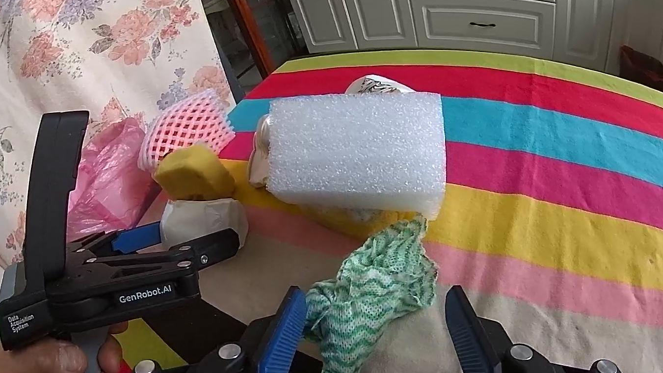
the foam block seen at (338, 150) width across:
0.05m.
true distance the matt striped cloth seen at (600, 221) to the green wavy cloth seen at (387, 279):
0.14m.
